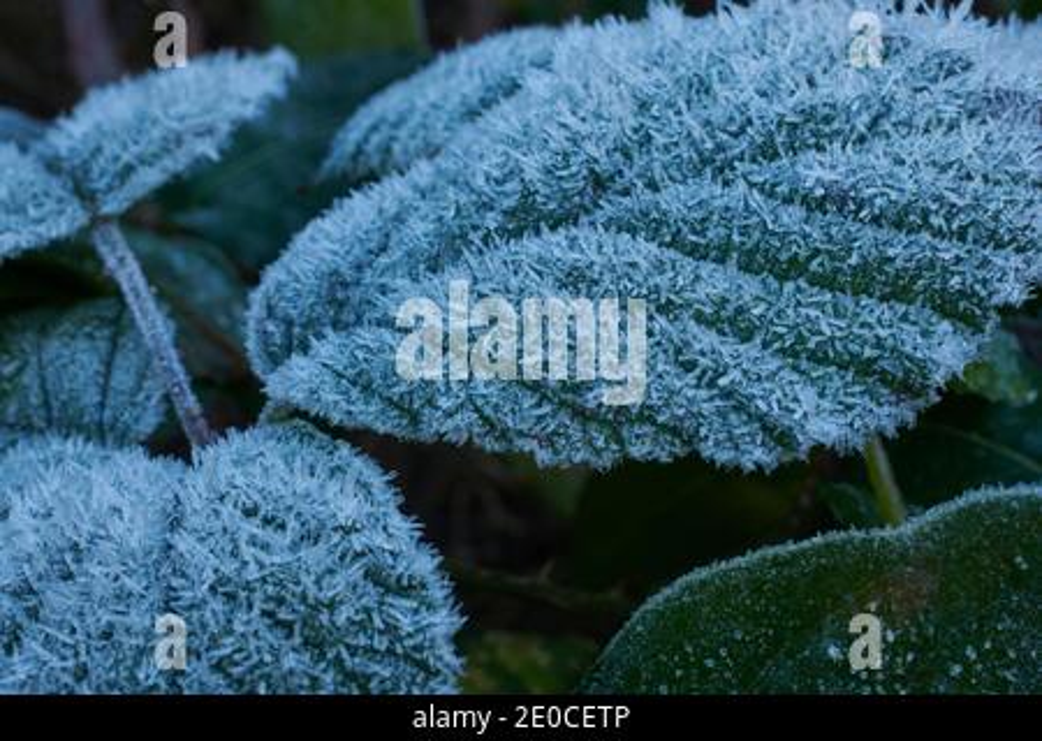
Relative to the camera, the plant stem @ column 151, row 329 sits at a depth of 0.249 meters.
